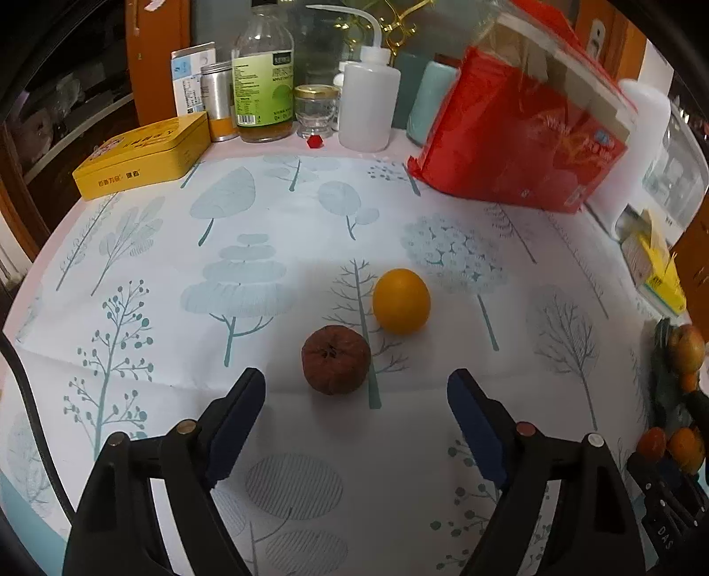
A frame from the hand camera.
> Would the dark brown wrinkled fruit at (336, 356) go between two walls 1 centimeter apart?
no
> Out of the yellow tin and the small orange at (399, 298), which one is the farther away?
yellow tin
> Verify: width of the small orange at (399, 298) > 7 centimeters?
no
